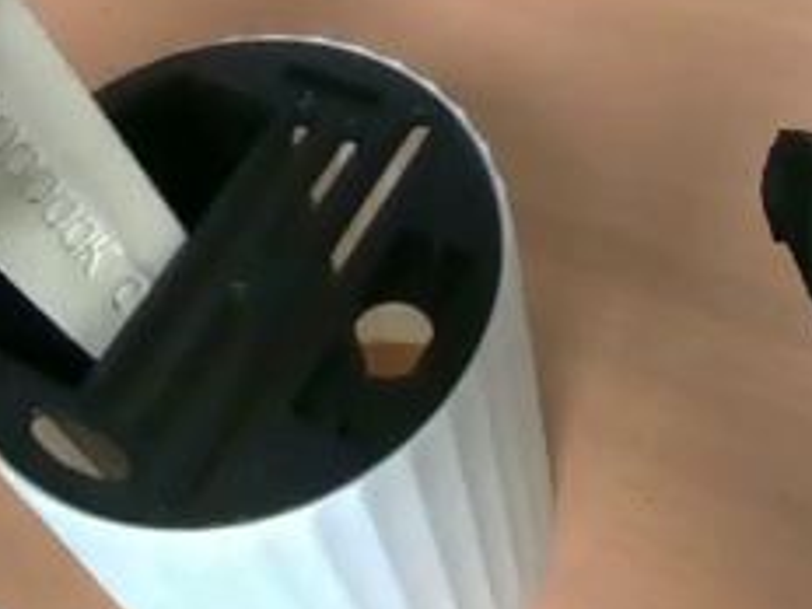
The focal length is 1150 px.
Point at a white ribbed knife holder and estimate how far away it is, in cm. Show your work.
Position in the image: (316, 551)
Edges: (86, 565), (505, 193)
Apparent size = √((505 - 86)² + (565 - 193)²) = 560 px
True size ≈ 14.2 cm
Distance = focal length × true size / apparent size = 1150 × 14.2 / 560 = 29.2 cm
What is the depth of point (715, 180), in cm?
51.6
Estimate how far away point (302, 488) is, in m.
0.264
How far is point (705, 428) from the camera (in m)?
0.450
